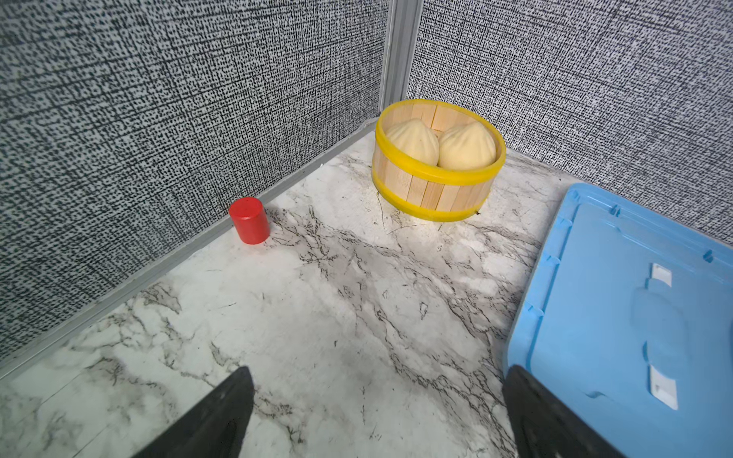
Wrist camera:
- Which side edge of the image, right or left, would the blue lid reach if pushed sideways along the longest route out? Return JSON.
- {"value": "left"}
- Drawing a vertical line through the red cup, how many of the blue lid and the red cup lie strictly to its left in the picture: none or one? Return JSON.
- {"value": "none"}
- Tearing strips off a print of this image starting at its bottom, which of the blue lid or the red cup is torn away first? Return JSON.
- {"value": "the blue lid"}
- In photo terms, if a rope tied to the red cup is pulled leftwards, does the red cup move away from the centre or toward the centre? Return JSON.
- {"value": "away from the centre"}
